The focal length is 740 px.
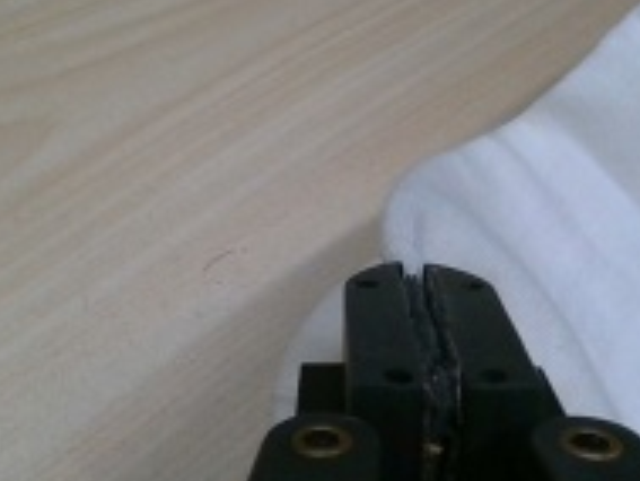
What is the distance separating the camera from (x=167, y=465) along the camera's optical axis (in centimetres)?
14.6

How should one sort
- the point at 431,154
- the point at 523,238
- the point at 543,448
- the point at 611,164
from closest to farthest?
the point at 543,448
the point at 523,238
the point at 611,164
the point at 431,154

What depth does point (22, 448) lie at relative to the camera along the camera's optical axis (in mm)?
145

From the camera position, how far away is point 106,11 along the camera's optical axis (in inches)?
8.68

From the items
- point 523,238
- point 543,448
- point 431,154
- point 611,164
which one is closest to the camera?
point 543,448

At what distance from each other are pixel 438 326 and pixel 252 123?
125mm

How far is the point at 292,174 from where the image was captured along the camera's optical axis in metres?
0.195

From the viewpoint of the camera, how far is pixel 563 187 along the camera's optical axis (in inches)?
6.33

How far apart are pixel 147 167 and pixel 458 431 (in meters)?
0.133

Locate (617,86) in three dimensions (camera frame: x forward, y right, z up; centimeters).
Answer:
(16.8, 6.9, 3.5)

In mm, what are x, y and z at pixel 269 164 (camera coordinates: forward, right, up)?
(196, -13, 20)

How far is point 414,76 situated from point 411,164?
3.6 cm

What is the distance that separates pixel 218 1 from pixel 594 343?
0.155m

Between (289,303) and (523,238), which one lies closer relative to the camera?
(523,238)

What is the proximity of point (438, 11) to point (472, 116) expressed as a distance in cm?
4.7

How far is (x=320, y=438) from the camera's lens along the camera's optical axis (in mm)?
71

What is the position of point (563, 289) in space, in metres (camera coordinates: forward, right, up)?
(0.143, 0.049, -0.010)

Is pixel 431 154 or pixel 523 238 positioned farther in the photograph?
pixel 431 154

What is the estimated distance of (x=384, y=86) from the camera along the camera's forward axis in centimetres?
22.0

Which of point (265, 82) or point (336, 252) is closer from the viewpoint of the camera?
point (336, 252)

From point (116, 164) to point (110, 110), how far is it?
0.061 feet

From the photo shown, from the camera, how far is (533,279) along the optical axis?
0.138 metres

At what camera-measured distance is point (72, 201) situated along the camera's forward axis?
181mm
